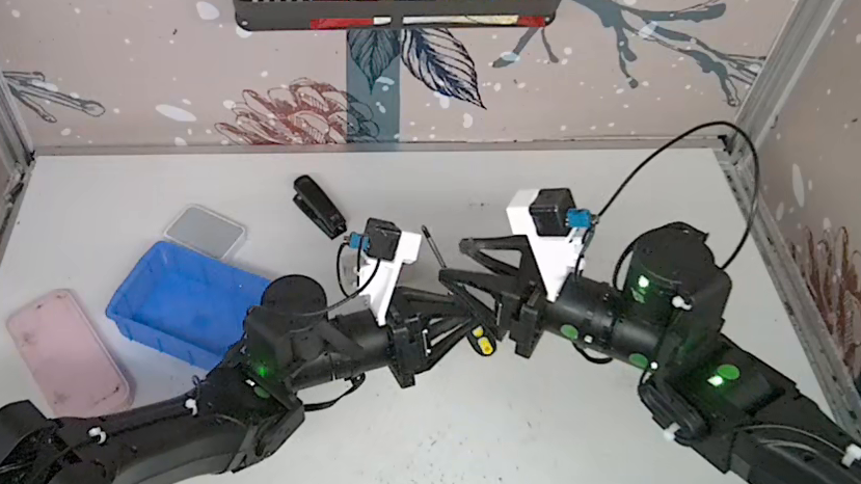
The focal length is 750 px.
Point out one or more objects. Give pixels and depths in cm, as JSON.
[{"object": "grey plastic container", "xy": [204, 229], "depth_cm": 111.2}, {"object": "black stapler", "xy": [328, 219], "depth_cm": 110.7}]
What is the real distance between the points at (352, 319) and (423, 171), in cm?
56.7
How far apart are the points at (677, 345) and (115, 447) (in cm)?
41.2
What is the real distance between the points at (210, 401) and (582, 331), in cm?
31.5
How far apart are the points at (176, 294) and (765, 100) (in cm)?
95.3
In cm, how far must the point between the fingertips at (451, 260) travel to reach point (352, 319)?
10.8
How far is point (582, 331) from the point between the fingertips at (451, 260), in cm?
13.7
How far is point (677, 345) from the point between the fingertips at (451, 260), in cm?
21.5
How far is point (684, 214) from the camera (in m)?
1.171
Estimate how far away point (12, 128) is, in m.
1.221
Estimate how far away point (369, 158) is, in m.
1.265
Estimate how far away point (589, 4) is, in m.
1.091
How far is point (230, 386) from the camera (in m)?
0.657
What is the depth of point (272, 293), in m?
0.644
